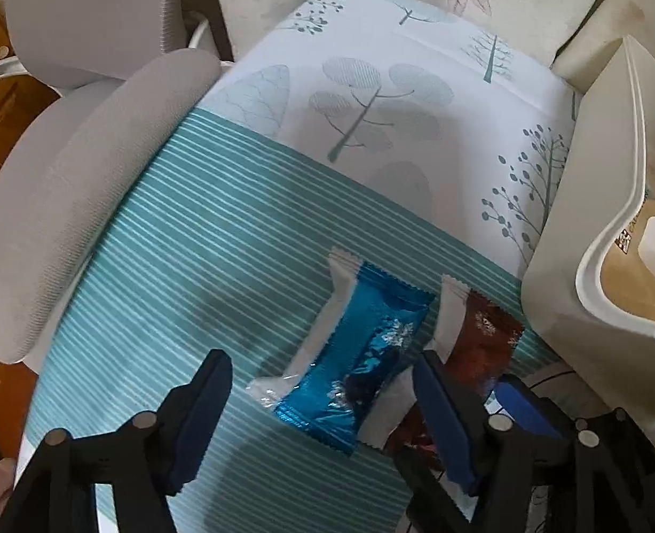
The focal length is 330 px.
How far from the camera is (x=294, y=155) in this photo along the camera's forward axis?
0.16 metres

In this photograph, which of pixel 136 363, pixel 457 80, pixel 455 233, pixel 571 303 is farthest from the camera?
pixel 457 80

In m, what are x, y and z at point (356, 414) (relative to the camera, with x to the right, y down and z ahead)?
(0.012, 0.057, 0.119)

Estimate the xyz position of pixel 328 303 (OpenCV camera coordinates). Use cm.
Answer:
(0.0, 1.5, 13.6)

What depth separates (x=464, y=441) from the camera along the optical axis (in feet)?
0.23

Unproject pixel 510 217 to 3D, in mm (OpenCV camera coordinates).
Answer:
(103, -28, 164)

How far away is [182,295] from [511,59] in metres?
0.29

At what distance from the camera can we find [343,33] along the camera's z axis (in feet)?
0.63

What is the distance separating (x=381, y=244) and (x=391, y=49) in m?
0.14

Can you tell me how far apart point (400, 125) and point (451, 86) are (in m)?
0.06

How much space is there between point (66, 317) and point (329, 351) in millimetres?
142

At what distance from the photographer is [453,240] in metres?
0.16

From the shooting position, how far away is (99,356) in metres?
0.13

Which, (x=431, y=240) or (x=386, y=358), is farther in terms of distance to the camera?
(x=431, y=240)

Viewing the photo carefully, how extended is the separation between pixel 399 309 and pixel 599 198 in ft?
0.34

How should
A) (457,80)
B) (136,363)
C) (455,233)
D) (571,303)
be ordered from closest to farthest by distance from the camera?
1. (571,303)
2. (136,363)
3. (455,233)
4. (457,80)

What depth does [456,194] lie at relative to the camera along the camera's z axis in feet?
0.54

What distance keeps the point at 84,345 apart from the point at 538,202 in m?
0.27

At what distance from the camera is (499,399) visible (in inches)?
5.21

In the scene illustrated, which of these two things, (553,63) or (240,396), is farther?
(553,63)

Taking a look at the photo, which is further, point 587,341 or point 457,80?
point 457,80

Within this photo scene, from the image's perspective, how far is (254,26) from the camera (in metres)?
0.23

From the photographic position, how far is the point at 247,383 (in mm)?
136
